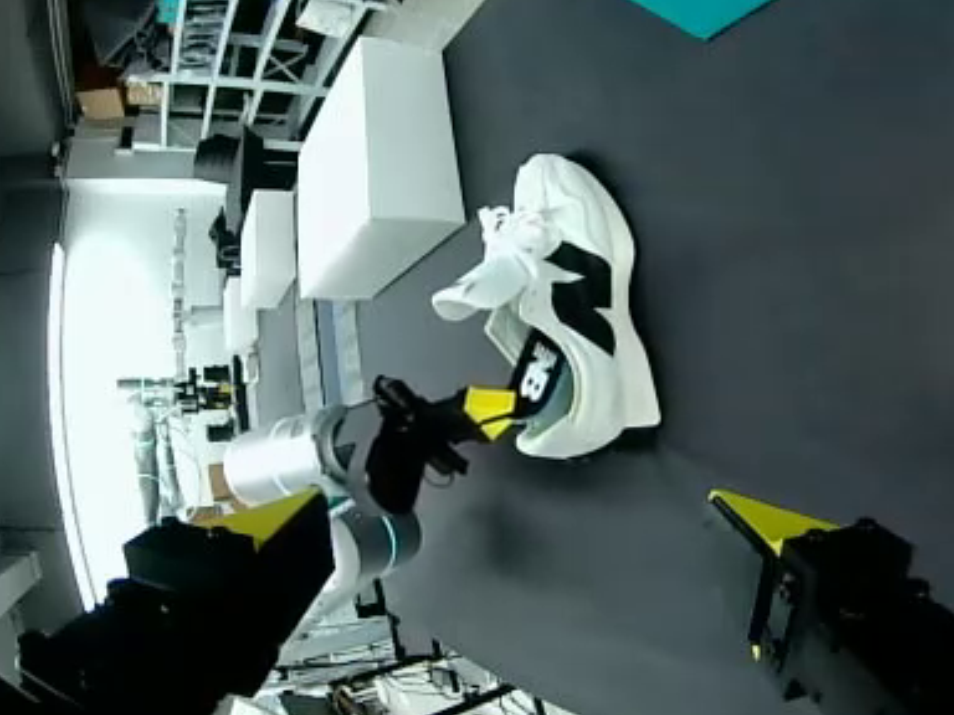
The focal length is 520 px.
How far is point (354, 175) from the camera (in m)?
0.66
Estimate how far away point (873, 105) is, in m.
0.28
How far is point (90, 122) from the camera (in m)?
3.53
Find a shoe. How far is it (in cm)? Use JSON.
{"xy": [550, 281], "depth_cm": 43.5}
